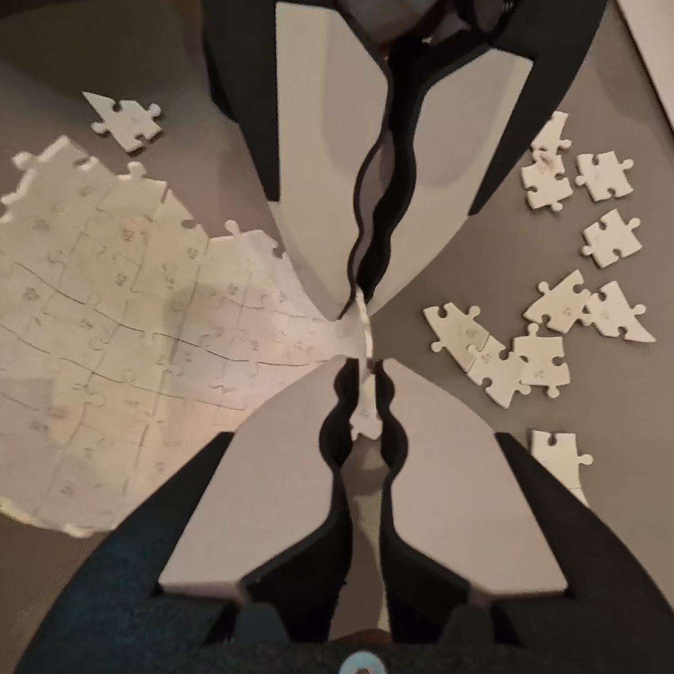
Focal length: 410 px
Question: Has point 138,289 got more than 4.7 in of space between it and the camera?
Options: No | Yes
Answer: Yes

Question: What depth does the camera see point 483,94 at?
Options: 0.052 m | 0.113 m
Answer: 0.113 m

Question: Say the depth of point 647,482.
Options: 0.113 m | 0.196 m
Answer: 0.196 m

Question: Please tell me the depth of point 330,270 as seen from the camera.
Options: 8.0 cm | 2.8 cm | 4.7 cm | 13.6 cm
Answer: 13.6 cm

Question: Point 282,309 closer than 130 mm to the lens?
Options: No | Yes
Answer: No

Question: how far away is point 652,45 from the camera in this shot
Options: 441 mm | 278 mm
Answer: 278 mm

